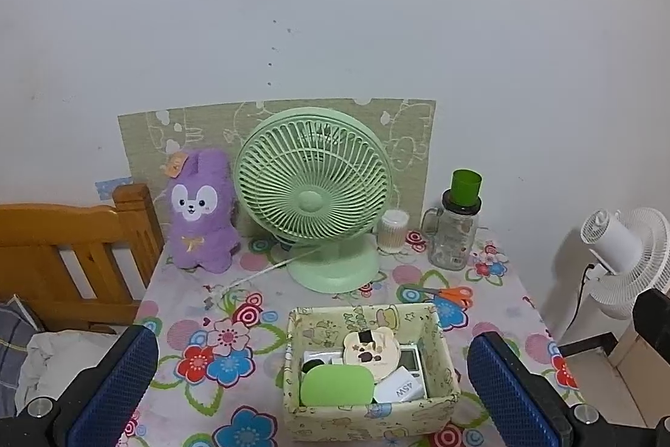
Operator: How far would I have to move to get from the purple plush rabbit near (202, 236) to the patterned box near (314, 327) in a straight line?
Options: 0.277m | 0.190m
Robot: 0.277m
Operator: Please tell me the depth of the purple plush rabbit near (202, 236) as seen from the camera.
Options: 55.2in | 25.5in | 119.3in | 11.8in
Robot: 25.5in
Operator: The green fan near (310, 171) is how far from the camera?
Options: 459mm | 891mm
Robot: 459mm
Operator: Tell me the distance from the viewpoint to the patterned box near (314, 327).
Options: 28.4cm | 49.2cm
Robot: 49.2cm
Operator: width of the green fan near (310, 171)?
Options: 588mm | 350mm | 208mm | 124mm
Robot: 208mm
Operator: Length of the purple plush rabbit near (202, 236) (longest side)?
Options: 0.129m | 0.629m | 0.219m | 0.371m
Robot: 0.219m
